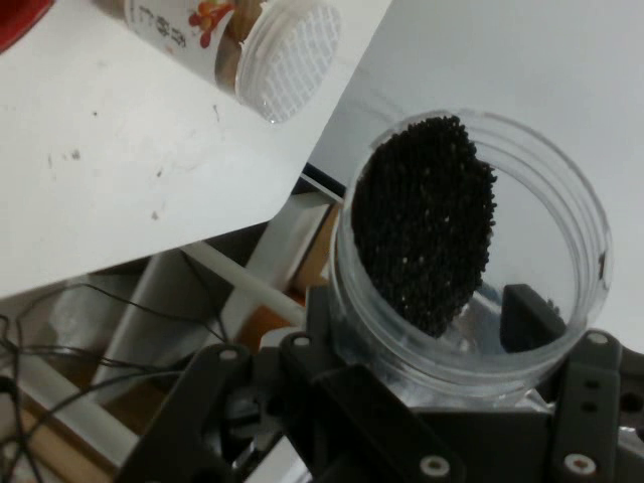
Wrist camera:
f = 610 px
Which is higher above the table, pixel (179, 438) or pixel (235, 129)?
pixel (179, 438)
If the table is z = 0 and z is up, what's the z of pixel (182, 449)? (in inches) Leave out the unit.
8.7
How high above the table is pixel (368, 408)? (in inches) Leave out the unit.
9.5
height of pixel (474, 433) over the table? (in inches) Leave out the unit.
10.2
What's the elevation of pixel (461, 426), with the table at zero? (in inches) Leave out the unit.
10.1
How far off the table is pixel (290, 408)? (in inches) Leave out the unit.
8.9
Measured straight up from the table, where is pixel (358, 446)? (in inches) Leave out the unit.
9.6
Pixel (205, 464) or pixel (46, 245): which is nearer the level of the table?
pixel (46, 245)
